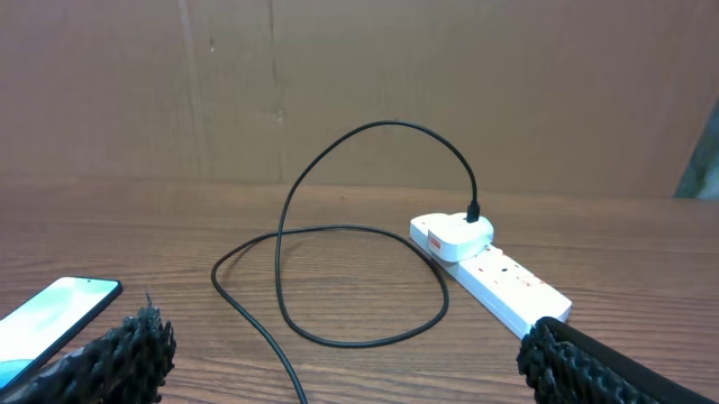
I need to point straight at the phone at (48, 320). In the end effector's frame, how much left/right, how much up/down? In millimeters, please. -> left 286 and down 169
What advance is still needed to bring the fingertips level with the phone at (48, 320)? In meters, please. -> 0.184
